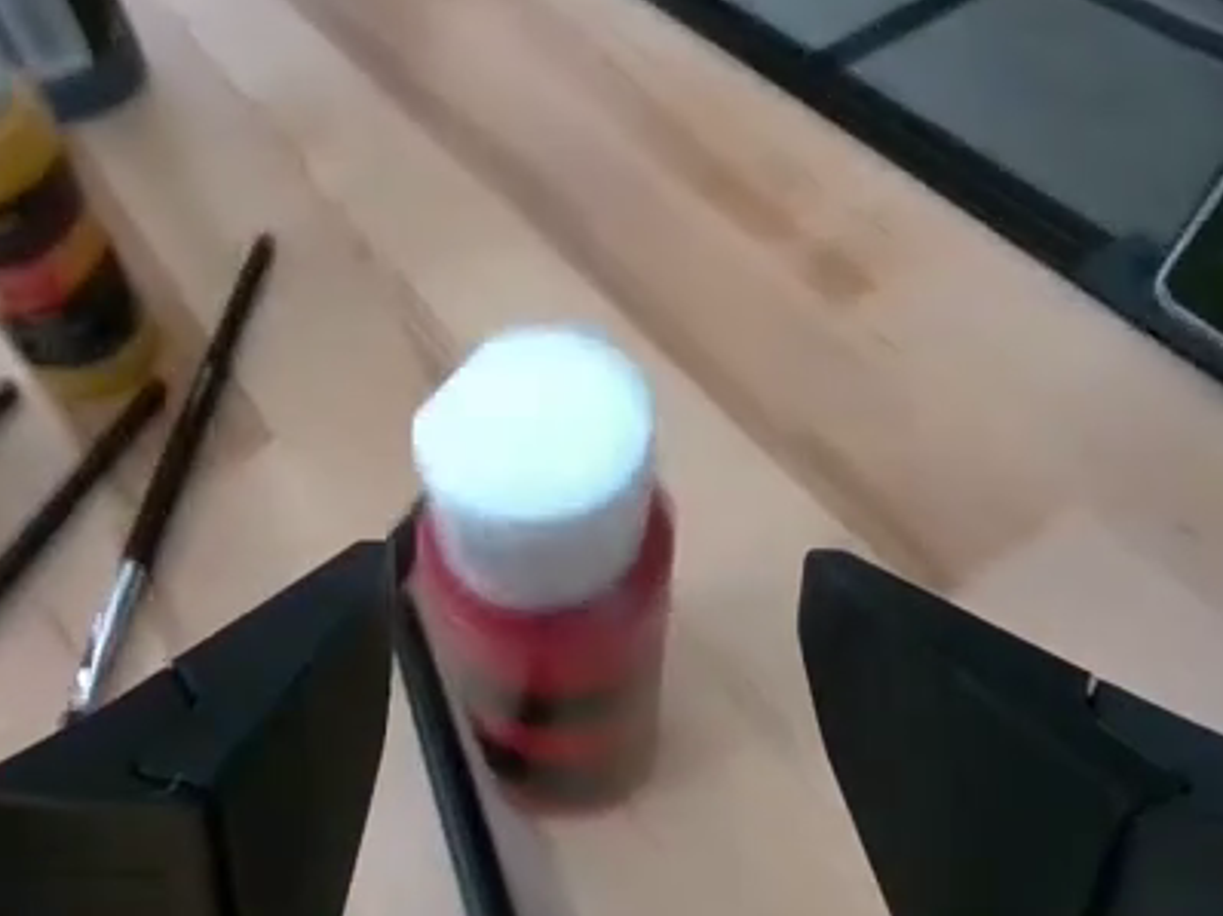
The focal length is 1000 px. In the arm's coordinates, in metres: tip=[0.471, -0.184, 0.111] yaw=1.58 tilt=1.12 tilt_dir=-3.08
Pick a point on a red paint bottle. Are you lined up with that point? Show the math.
Red paint bottle: at (541, 641)
Going straight down, the gripper lands at: (632, 898)
Offset right in the image ~ -0.009 m
Offset up in the image ~ 0.007 m
Image right, in the arm's axes = (cos(yaw), sin(yaw)) = (cos(1.58), sin(1.58)) = (-0.009, 1.000)
Image up, in the arm's axes = (-sin(yaw), cos(yaw)) = (-1.000, -0.009)
Move = offset right * image right + offset up * image up = -0.009 * (-0.009, 1.000) + 0.007 * (-1.000, -0.009) = (-0.007, -0.009) m
Goal = tip + move = (0.471, -0.184) + (-0.007, -0.009) = (0.464, -0.193) m
Distance to move = sqrt((-0.007)**2 + (-0.009)**2) = 0.011 m
Lined up (within 0.02 m)? 0.011 < 0.02, so yes
